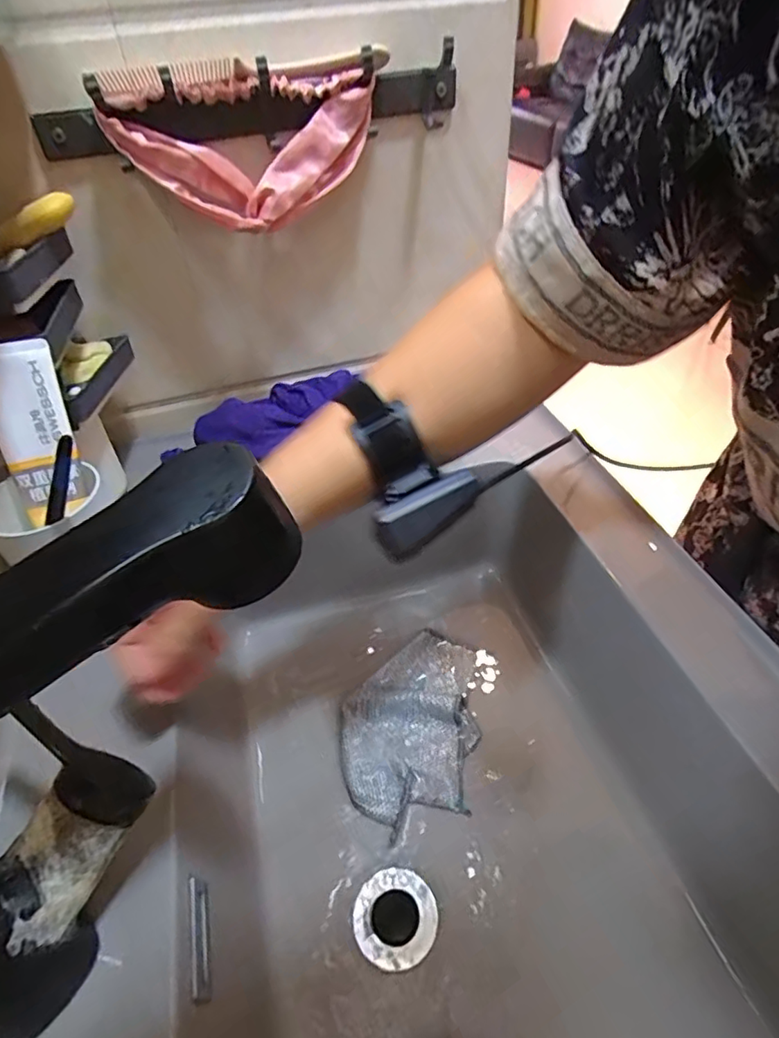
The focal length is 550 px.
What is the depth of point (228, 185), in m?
0.427
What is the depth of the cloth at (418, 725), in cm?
48.8
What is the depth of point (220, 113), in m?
0.412
